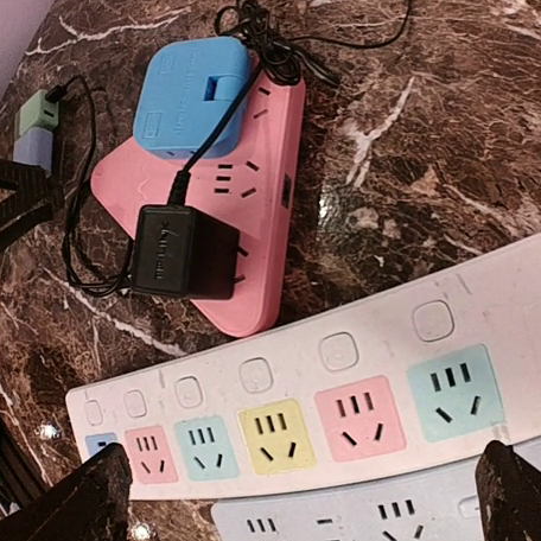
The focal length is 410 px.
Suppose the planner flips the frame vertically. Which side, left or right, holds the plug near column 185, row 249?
left
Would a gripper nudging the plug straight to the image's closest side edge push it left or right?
left
